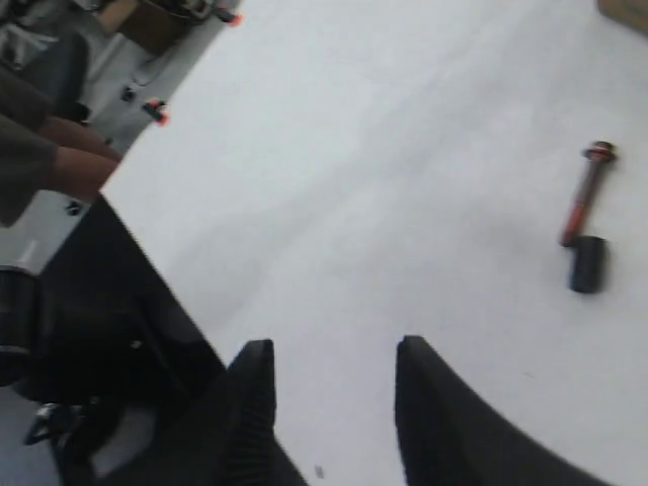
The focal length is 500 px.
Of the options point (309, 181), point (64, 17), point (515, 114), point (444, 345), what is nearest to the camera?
point (444, 345)

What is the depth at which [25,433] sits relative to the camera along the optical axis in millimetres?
602

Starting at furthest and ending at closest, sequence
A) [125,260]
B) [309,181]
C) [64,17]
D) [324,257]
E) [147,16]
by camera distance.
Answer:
[64,17]
[147,16]
[125,260]
[309,181]
[324,257]

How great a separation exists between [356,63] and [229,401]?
1.569 feet

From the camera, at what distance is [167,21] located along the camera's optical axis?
2290mm

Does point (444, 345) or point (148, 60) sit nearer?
point (444, 345)

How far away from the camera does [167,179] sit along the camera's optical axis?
63.9 cm

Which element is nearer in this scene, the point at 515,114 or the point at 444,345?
the point at 444,345

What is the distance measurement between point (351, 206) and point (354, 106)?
0.111 meters

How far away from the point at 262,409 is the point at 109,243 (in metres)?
0.622

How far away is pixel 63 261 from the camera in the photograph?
710 mm

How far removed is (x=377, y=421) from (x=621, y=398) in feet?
0.521

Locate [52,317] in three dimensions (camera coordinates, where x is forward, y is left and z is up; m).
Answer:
(0.466, 0.258, -0.089)

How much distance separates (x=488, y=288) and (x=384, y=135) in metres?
0.178

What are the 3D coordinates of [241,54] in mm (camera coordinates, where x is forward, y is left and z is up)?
(654, 116, 218)

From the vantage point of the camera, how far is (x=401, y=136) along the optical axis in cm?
45.1

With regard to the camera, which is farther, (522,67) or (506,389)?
(522,67)

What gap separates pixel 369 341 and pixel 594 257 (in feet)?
0.562

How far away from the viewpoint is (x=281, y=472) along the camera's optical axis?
390 millimetres

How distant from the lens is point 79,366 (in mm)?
483

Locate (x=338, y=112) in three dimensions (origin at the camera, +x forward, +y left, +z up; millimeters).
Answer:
(509, -8, 111)

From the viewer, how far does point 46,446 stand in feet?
1.883

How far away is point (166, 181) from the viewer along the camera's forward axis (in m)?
0.638
